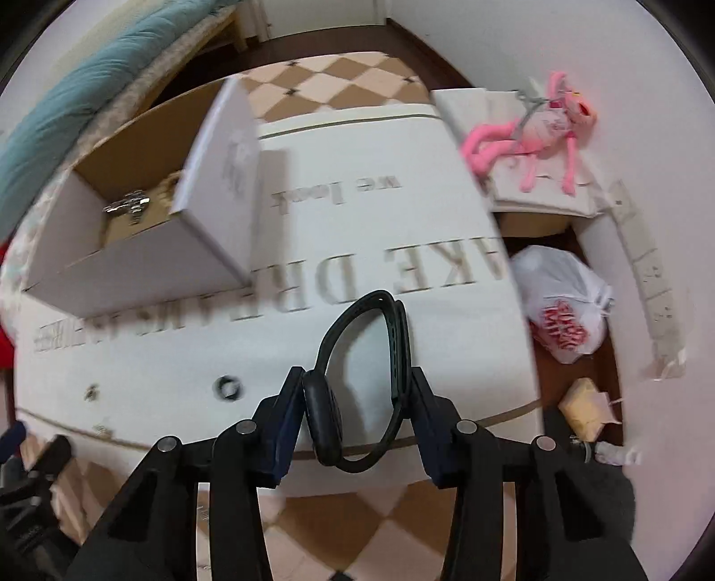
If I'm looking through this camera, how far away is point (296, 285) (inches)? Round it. 6 inches
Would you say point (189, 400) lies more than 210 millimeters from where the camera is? no
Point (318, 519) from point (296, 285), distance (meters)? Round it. 0.13 meters
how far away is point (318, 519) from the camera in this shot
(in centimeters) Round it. 11 centimeters
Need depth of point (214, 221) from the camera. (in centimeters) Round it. 10 centimeters
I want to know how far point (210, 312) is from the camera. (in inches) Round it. 6 inches
